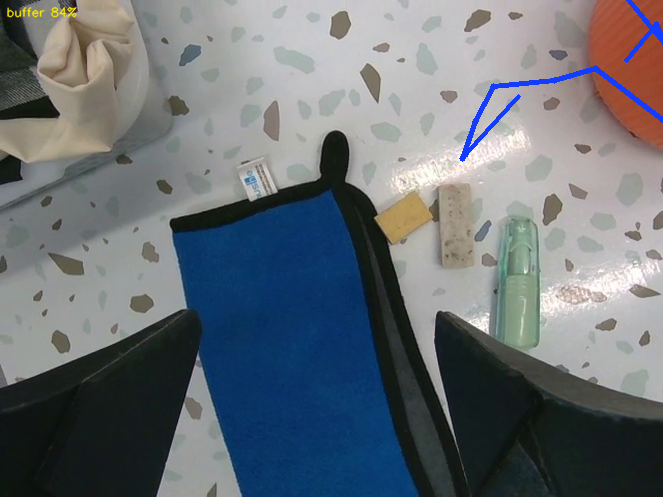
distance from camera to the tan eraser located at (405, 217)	26.3 cm
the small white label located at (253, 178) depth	27.8 cm
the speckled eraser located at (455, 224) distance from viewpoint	26.2 cm
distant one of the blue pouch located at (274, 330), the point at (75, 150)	the blue pouch located at (274, 330)
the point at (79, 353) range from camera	31.1 cm
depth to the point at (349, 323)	27.6 cm
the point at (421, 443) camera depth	27.8 cm
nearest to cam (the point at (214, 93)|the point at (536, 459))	the point at (536, 459)
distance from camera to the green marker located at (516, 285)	25.8 cm
